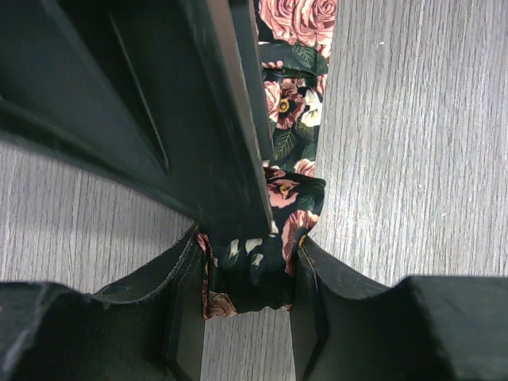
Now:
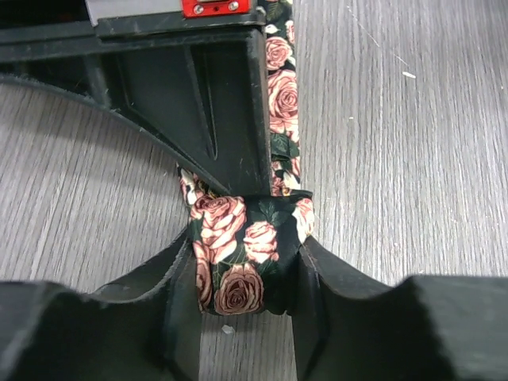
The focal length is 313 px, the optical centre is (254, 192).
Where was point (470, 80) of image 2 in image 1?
out of view
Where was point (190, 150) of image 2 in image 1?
moved
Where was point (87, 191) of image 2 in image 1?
hidden
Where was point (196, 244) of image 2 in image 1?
moved
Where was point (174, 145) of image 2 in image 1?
moved
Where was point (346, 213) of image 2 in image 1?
[368, 155]
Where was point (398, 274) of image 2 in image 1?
[419, 216]
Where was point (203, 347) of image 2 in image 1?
on the gripper
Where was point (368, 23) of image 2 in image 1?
out of view
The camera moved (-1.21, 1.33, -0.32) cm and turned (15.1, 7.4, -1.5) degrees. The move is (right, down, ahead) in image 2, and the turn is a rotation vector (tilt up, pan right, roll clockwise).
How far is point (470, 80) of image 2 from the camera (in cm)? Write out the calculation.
Same point in image 1: out of view, so can't triangulate
Depth ≈ 20.1 cm
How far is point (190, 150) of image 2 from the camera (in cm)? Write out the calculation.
Same point in image 1: it moved, so can't triangulate
Depth ≈ 13.1 cm
